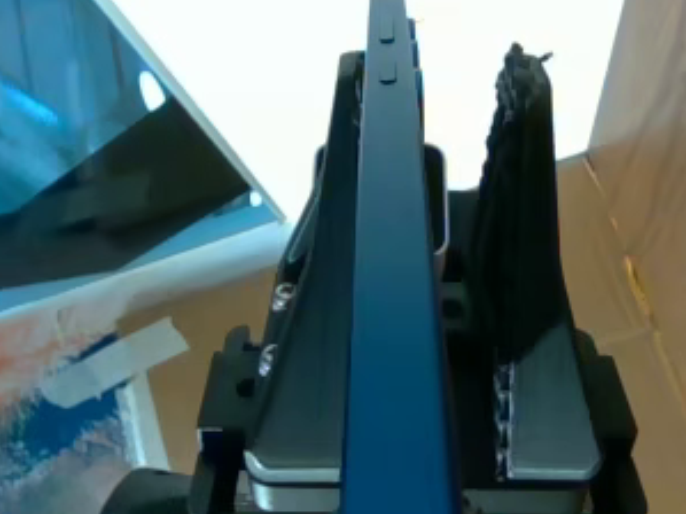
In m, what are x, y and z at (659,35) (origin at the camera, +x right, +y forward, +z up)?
(0.241, 0.560, 0.168)

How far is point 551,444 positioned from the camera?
0.140 m

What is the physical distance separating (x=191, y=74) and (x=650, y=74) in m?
0.368

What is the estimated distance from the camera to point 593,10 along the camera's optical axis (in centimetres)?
60.9

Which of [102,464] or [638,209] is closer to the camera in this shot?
[638,209]

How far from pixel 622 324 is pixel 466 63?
0.359m

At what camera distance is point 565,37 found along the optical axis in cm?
63.9

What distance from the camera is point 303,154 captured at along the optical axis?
74.3 cm

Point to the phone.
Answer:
[393,301]

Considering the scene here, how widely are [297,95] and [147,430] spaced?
1.463ft

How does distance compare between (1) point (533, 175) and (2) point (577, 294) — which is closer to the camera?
(1) point (533, 175)

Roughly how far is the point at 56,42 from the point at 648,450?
0.684 metres

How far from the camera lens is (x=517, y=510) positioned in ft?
0.489

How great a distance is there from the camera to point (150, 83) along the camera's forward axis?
62.8 centimetres

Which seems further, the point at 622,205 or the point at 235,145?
the point at 622,205

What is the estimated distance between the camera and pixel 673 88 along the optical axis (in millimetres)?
558

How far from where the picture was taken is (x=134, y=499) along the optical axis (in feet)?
0.783

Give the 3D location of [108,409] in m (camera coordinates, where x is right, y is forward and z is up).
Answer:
(-0.273, 0.881, -0.180)
